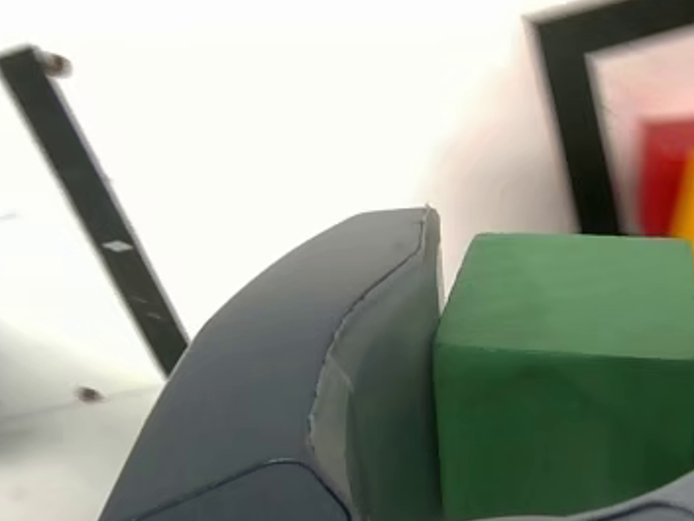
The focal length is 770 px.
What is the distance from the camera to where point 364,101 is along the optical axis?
11.02 inches

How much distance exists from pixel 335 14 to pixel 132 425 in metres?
0.211

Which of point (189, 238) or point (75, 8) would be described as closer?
point (75, 8)

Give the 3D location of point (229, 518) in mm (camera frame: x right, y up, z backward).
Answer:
(-11, -24, -72)

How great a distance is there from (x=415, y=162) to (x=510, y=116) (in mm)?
39

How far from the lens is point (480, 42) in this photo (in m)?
0.264

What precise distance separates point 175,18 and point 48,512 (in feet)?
0.854

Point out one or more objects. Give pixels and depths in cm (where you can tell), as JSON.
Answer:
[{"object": "red cube", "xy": [685, 154], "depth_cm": 23.5}, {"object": "green cube", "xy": [569, 374]}]

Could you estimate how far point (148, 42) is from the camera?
28.4 cm

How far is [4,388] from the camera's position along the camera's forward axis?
1.206ft

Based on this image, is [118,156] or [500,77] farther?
[118,156]

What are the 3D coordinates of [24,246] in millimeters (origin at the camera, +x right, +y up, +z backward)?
(-131, 5, -331)

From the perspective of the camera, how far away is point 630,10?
25.1 cm

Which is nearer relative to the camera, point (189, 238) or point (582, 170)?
point (582, 170)

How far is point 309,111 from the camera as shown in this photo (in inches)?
11.22

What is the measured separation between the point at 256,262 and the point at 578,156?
0.133 meters

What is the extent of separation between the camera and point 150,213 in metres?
0.315

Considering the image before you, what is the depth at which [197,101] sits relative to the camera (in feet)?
0.954
